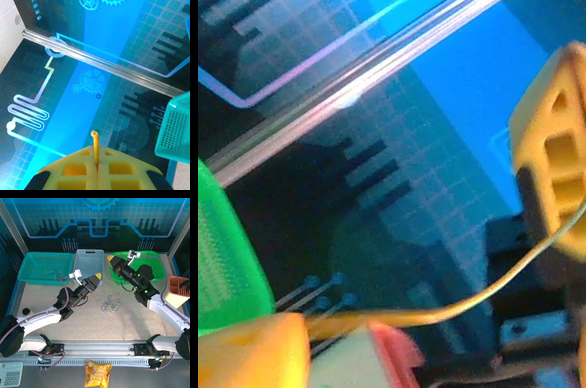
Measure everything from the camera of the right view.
**I want to know how far point x=414, y=119 is from the camera. I need it in inches. A rough figure will do. Return JSON.**
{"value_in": 31}

**I need to know: is point x=478, y=110 over 50 inches from the camera? Return JSON.**
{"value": false}

**Work out how far point x=515, y=268 is from point x=496, y=53. I need it in inches. A rough figure will do. Return JSON.**
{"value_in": 27}

**Which one is more distant from the lens: point x=481, y=232 or point x=561, y=196? Return JSON.**
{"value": "point x=481, y=232"}

**From where this photo was taken, how far away is point x=301, y=158? I need it in inches. A rough figure will do. Return JSON.**
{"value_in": 33}

**Which object has the greater depth, point x=496, y=53 or point x=515, y=268? Return JSON.**
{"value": "point x=496, y=53"}

